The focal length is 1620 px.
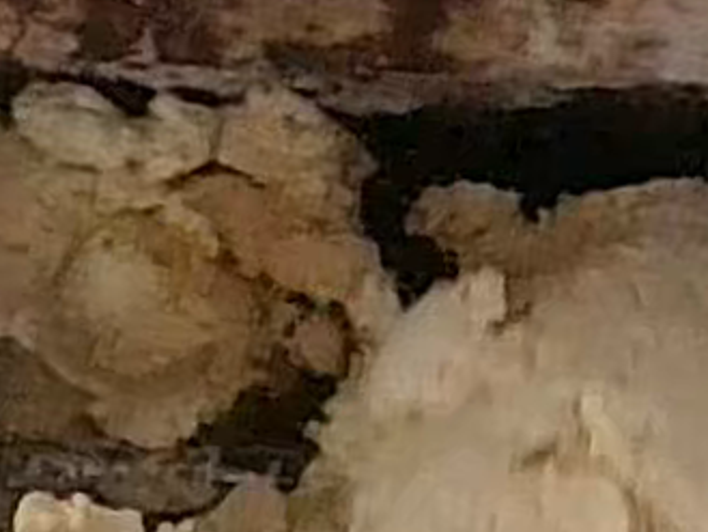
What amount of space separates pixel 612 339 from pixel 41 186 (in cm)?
22.0

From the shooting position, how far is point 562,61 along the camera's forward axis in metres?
0.45

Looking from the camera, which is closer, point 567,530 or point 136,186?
point 567,530

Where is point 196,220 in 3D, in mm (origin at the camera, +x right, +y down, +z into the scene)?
(-60, -17, 620)

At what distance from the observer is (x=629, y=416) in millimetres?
532

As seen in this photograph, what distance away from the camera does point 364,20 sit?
17.72 inches

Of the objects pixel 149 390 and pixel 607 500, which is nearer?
pixel 607 500

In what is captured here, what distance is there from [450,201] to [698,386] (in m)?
0.17

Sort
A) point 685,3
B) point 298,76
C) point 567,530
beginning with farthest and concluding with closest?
1. point 298,76
2. point 567,530
3. point 685,3

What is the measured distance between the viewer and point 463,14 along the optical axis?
1.480 ft

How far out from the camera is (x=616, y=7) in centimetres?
45.3

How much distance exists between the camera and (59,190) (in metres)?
0.61

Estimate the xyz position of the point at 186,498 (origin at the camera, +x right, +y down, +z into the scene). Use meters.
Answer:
(-0.068, 0.095, 0.662)

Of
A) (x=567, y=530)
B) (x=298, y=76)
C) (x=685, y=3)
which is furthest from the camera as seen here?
(x=298, y=76)

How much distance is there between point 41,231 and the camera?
0.62 m

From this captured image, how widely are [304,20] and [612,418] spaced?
0.17 m

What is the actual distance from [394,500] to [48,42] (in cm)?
19.7

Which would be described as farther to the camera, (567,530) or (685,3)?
(567,530)

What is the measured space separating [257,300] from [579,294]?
0.471 ft

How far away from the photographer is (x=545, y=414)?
1.781ft

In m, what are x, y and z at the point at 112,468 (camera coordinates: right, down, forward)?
(-0.099, 0.083, 0.662)

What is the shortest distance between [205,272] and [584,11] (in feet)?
0.73

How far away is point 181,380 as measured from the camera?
0.65m
